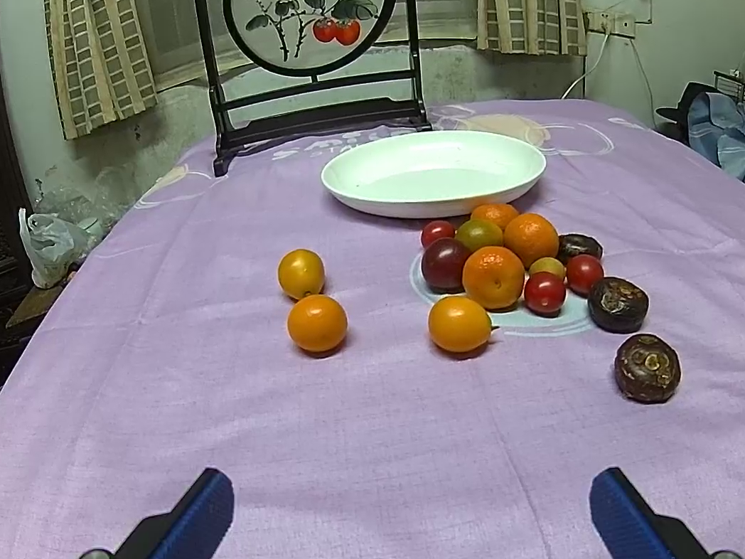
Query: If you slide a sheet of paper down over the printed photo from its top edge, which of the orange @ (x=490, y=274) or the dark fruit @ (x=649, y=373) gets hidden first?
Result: the orange
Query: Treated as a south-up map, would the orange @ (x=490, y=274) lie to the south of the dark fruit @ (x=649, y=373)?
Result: yes
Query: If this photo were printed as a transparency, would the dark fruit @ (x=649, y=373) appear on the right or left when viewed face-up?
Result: right
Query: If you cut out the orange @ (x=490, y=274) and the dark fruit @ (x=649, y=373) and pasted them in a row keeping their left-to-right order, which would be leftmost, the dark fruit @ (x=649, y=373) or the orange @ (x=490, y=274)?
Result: the orange
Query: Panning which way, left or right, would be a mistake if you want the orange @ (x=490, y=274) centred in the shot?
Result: left
